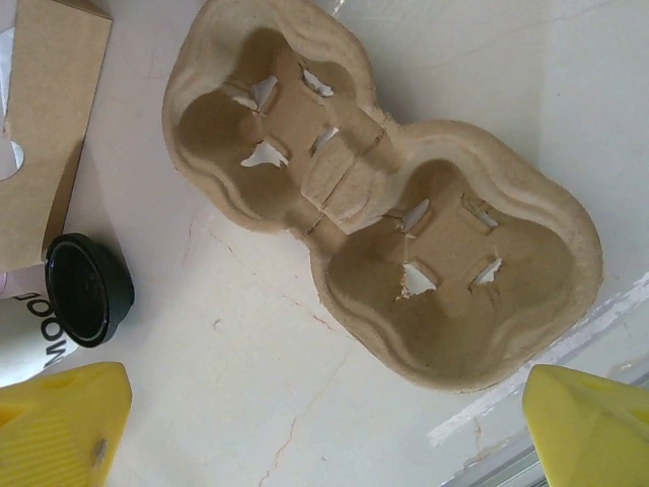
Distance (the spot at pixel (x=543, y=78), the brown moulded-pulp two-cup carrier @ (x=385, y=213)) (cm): 9.0
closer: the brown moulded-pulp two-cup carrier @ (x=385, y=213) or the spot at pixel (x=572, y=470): spot at pixel (x=572, y=470)
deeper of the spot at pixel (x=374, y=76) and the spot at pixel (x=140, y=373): spot at pixel (x=140, y=373)
